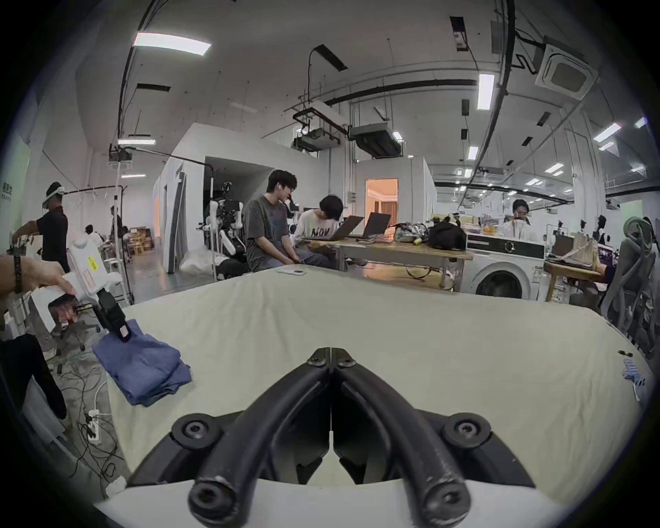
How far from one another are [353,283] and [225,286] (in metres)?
0.604

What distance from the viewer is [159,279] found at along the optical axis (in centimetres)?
261.3

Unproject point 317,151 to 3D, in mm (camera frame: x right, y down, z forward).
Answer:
(-409, -3826, 5924)

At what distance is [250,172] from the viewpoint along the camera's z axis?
4.577 m

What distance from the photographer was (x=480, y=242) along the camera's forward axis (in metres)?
0.965

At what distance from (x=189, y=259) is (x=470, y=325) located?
12.261 ft

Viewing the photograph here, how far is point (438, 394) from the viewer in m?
0.264

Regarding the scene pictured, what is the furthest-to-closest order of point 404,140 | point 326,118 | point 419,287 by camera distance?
point 404,140 > point 326,118 > point 419,287

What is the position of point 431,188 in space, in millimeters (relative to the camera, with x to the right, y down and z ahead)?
(3635, -2707, 6057)

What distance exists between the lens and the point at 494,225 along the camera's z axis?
42.46 inches

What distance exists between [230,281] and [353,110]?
659.5 cm

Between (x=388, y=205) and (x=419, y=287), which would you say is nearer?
(x=419, y=287)

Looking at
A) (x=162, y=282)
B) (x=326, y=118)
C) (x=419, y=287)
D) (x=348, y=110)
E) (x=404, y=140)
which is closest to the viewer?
(x=419, y=287)

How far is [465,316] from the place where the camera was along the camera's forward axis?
56.1 centimetres

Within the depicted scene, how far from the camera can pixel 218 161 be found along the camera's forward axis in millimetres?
3473

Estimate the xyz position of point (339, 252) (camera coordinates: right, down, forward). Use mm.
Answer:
(70, -93, 1488)

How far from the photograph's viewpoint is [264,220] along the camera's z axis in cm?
147.8

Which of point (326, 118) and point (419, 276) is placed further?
point (326, 118)

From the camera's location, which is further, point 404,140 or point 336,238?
point 404,140

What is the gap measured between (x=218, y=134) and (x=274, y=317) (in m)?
4.583

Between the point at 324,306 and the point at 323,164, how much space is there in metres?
6.372

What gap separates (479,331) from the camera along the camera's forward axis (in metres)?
0.451

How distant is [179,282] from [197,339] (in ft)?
10.082
